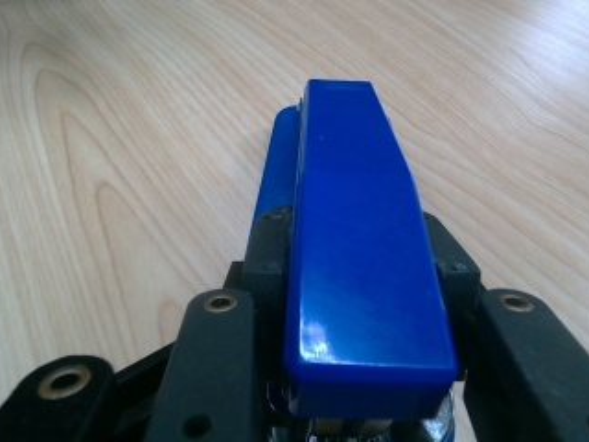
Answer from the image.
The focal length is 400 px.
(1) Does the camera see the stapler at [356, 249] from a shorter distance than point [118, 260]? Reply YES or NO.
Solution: YES
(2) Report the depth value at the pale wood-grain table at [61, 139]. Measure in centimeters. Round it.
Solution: 17 cm
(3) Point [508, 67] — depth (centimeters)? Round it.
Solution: 21 cm
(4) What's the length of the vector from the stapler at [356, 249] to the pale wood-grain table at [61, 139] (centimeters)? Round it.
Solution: 15 cm
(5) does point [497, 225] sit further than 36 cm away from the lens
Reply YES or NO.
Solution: NO
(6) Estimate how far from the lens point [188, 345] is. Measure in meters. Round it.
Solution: 0.06 m
